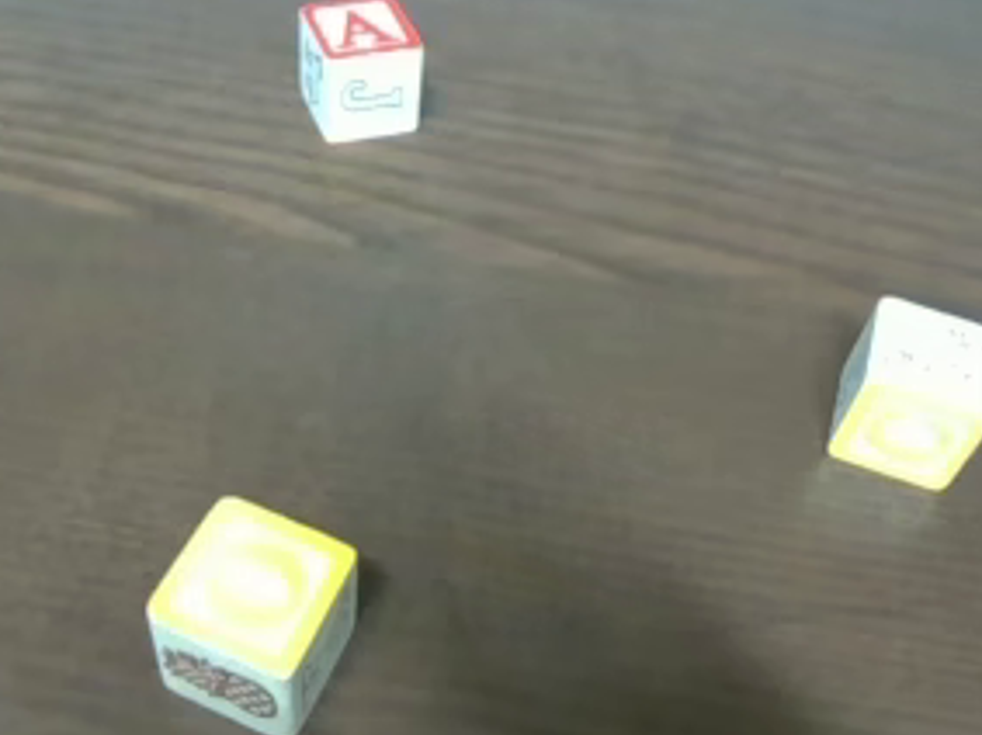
open gripper how much for the yellow block at 258,577?
Approx. 0.03 meters.

From where this photo was taken, how far away is the yellow block at 258,577?
Approx. 0.21 meters.

